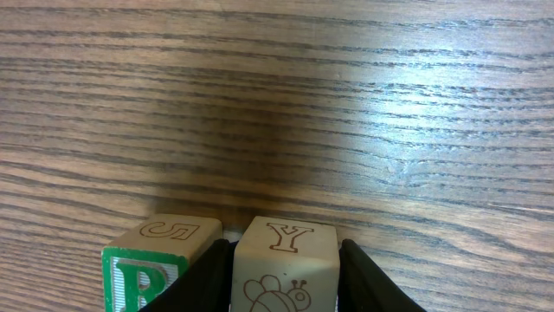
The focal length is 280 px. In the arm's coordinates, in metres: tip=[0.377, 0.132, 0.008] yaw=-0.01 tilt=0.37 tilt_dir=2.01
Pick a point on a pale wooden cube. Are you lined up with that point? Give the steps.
Pale wooden cube: at (287, 263)
Where the gripper would land: (275, 256)
Offset right in the picture: about 0.007 m
Offset up in the picture: about 0.007 m (measured parallel to the ground, though from here the point appears below the landing spot)
Picture right, in the arm's axes = (cos(yaw), sin(yaw)) = (cos(-0.01), sin(-0.01)) = (1.000, -0.010)
Picture up, in the arm's axes = (-sin(yaw), cos(yaw)) = (0.010, 1.000)
Move = offset right * picture right + offset up * picture up = 0.007 * (1.000, -0.010) + 0.007 * (0.010, 1.000) = (0.007, 0.007) m
Goal = tip + move = (0.377, 0.132) + (0.007, 0.007) = (0.384, 0.139) m
Distance to move = sqrt(0.007^2 + 0.007^2) = 0.010 m
Lined up (within 0.02 m)? 0.010 < 0.02, so yes
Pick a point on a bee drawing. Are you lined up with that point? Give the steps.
Bee drawing: at (295, 297)
Where the gripper would land: (275, 256)
Offset right in the picture: about 0.009 m
Offset up in the picture: about -0.003 m
Picture right, in the arm's axes = (cos(yaw), sin(yaw)) = (cos(-0.01), sin(-0.01)) = (1.000, -0.010)
Picture up, in the arm's axes = (-sin(yaw), cos(yaw)) = (0.010, 1.000)
Move = offset right * picture right + offset up * picture up = 0.009 * (1.000, -0.010) + (-0.003) * (0.010, 1.000) = (0.009, -0.003) m
Goal = tip + move = (0.377, 0.132) + (0.009, -0.003) = (0.386, 0.129) m
Distance to move = sqrt(0.009^2 + (-0.003)^2) = 0.009 m
Lined up (within 0.02 m)? 0.009 < 0.02, so yes
